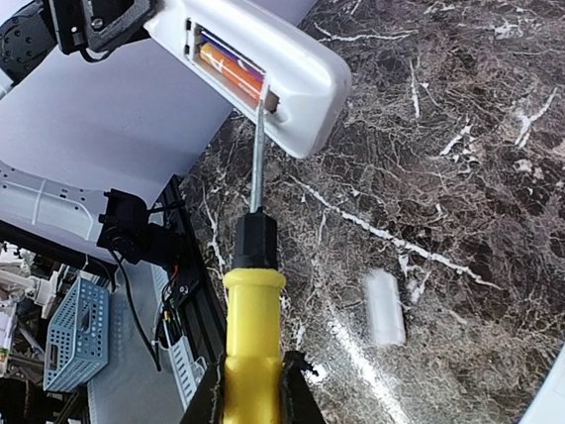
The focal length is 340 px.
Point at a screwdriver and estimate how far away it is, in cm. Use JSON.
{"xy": [253, 366], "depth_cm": 8.3}
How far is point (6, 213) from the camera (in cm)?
39.0
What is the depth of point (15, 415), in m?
1.785
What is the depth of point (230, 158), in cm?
55.9
